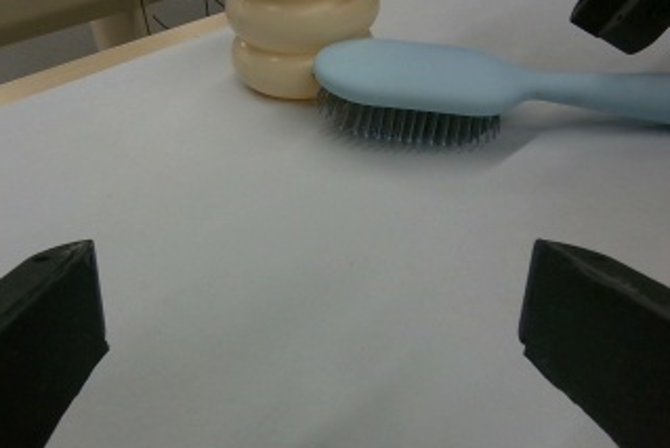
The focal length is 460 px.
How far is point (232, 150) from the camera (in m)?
0.28
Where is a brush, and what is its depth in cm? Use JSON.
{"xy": [419, 80], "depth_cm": 24.3}
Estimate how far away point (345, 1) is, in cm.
27.0
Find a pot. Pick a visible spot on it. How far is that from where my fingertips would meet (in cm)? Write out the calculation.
Where the fingertips would meet: at (316, 251), depth ≈ 11.2 cm
Pot: at (299, 43), depth ≈ 27.9 cm
Forward = object depth - fingertip depth = 27.9 - 11.2 = 16.7 cm
Right of the fingertips ≈ 0.6 cm
Down from the fingertips ≈ -11.7 cm
Total distance = √(forward² + right² + down²) = √(16.7² + 0.6² + (-11.7)²) = 20.4 cm
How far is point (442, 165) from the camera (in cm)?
25.5
